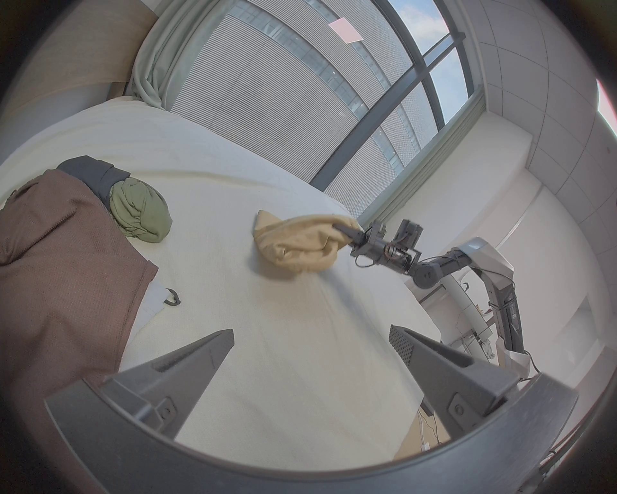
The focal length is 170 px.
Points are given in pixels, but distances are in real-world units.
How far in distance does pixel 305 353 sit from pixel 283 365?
5.0cm

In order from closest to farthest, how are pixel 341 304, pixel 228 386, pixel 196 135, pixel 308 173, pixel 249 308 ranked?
pixel 228 386, pixel 249 308, pixel 341 304, pixel 196 135, pixel 308 173

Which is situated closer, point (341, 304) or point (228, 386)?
point (228, 386)

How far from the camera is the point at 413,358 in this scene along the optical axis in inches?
2.60

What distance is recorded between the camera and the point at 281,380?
195 millimetres

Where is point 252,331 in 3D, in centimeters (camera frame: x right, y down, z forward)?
(-8.3, 12.4, 22.5)

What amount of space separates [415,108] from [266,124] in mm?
1478

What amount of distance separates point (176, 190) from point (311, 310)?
0.397 m

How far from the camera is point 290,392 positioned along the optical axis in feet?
0.613

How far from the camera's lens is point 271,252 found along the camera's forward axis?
316 mm

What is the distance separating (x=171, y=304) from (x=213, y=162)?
509 mm

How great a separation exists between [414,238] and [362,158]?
135.2 cm

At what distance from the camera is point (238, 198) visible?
1.479 ft

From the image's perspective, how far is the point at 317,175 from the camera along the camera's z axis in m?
1.467

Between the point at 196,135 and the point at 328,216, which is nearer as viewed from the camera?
the point at 328,216

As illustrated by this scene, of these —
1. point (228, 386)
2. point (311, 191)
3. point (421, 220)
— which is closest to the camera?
point (228, 386)

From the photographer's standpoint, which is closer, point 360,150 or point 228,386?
point 228,386

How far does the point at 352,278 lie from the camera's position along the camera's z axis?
1.861 feet

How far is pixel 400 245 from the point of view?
0.382 meters

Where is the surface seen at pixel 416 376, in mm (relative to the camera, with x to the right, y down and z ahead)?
(53, 63, 60)

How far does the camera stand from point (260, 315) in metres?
0.255

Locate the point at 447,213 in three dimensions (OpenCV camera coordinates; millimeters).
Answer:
(1629, -406, 1584)

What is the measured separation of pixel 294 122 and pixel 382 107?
2.564ft
